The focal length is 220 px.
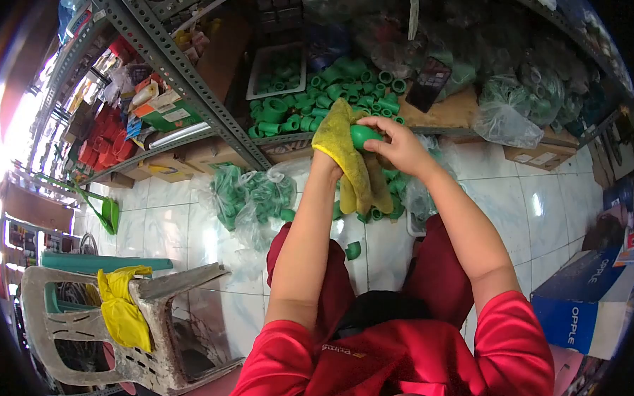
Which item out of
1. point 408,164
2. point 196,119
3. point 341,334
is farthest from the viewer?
point 196,119

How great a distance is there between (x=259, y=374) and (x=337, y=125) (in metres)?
0.365

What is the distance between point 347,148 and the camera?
0.330 m

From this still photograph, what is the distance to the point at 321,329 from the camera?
0.378m

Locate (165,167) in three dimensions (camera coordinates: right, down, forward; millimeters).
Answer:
(-692, -139, 816)

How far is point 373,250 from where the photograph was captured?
0.778 meters

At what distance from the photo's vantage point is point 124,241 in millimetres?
1008

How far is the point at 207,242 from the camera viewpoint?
3.000ft

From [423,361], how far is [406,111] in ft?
2.074

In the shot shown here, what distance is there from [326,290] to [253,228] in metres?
0.479

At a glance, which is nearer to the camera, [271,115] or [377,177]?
[377,177]

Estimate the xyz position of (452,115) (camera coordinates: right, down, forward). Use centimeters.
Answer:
(43.7, -26.7, 56.8)

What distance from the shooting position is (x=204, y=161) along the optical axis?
0.815 m

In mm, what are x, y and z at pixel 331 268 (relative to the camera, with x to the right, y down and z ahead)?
(29, 144, 426)

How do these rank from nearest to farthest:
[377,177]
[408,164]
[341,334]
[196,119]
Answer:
[408,164]
[341,334]
[377,177]
[196,119]

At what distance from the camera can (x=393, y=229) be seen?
30.89 inches

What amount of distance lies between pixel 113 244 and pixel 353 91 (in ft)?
5.605

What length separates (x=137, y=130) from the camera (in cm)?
53.4

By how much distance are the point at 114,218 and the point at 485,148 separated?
2281 mm

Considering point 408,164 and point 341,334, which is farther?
point 341,334

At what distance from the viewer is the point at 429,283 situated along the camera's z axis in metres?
0.369

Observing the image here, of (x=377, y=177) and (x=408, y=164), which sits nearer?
(x=408, y=164)

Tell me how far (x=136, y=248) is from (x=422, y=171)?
1467mm
